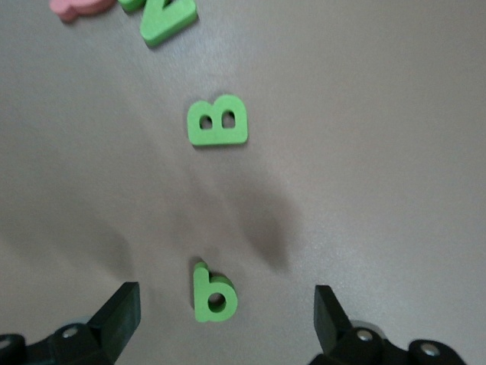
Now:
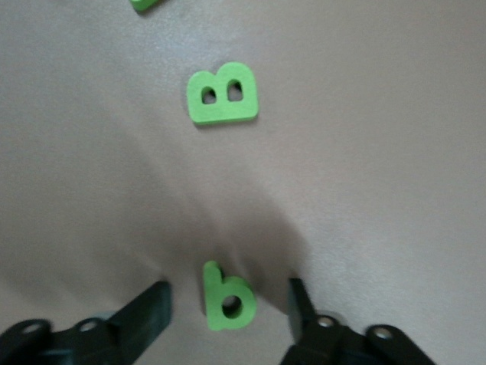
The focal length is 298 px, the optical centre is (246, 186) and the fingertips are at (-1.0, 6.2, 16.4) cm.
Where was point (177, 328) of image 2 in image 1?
[168, 318]
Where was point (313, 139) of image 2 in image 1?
[295, 163]
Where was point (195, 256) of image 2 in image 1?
[187, 256]
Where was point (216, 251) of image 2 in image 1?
[205, 253]
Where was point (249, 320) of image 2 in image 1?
[231, 314]
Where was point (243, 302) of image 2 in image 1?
[227, 299]
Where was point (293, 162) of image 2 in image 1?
[277, 182]
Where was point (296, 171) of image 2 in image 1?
[279, 189]
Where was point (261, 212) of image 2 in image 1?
[246, 223]
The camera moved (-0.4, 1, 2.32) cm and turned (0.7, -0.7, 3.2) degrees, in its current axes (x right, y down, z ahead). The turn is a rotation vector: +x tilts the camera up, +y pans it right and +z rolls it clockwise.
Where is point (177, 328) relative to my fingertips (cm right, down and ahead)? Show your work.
Same point in image 1: (168, 318)
Lens distortion: small
Without the rotation = (168, 318) rotated by (-0.7, 0.7, -3.2) degrees = (179, 326)
Parallax in x = 179 - 177 = 2 px, too small to triangulate
Depth by eye ≈ 14.9 cm
Right of the camera = (x - centre x) · depth / focal length = (177 - 246) · 14.9 / 298 = -3.5 cm
Down from the camera = (y - centre y) · depth / focal length = (328 - 186) · 14.9 / 298 = 7.1 cm
From the fingertips = (right, down, depth) - fingertips = (-3.5, 7.1, 14.9) - (-1.0, 6.2, 16.4) = (-2.5, 0.9, -1.5) cm
Between the fingers? maybe
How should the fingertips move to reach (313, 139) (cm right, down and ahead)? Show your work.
Same point in image 1: (295, 163)
Lens distortion: small
Without the rotation = (295, 163) rotated by (-0.7, 0.7, -3.2) degrees = (297, 164)
Parallax in y = 164 - 139 = 25 px
Pixels from centre = 164 - 186 = -22 px
Depth = (focal length · move down - pixels from centre · move ahead) / parallax = (298 · 1 - (-22) · 2.32) / 25 = (298 - (-51.04)) / 25 = 349.04 / 25 = 14.0 cm
Right of the camera = (x - centre x) · depth / focal length = (313 - 246) · 14.0 / 298 = 3.1 cm
Down from the camera = (y - centre y) · depth / focal length = (139 - 186) · 14.0 / 298 = -2.2 cm
From the fingertips = (right, down, depth) - fingertips = (3.1, -2.2, 14.0) - (-1.0, 6.2, 16.4) = (4.1, -8.4, -2.4) cm
Between the fingers? no
